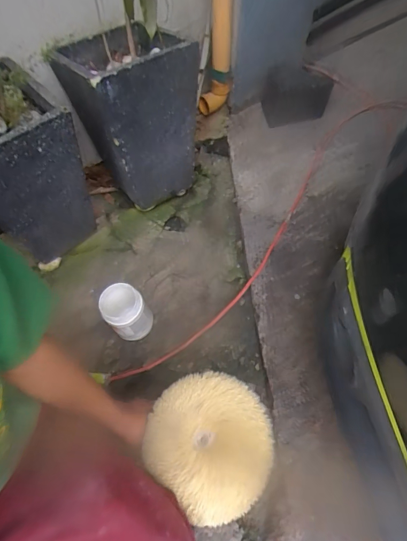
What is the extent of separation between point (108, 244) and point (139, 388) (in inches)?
17.37

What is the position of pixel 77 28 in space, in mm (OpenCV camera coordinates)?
(-297, -574, 812)

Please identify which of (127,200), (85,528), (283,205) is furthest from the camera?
(127,200)

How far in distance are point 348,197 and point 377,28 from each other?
4.194ft

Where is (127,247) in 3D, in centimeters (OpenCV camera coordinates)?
(-22.9, -7.1, 102.6)

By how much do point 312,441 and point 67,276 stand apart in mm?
743

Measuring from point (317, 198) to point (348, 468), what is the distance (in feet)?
2.34

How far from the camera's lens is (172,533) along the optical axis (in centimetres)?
46.2

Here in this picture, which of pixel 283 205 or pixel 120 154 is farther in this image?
pixel 283 205

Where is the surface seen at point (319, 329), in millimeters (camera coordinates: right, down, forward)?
(273, 139, 809)

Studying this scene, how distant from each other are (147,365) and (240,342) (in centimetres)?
23.3

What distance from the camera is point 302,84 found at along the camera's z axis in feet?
3.85

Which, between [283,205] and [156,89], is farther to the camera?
[283,205]

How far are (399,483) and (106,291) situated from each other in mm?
708

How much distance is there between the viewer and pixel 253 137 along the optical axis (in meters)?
1.18

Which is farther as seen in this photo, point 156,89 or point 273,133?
point 273,133

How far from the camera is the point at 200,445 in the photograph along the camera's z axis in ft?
1.82

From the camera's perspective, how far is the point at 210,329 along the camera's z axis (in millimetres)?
872

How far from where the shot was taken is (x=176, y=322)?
0.90 m

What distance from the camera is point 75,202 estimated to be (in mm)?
875

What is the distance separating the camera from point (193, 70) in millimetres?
802

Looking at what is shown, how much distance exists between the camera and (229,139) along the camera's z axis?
1162mm

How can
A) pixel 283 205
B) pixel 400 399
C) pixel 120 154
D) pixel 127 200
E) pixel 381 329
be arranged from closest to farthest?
pixel 400 399
pixel 381 329
pixel 120 154
pixel 283 205
pixel 127 200
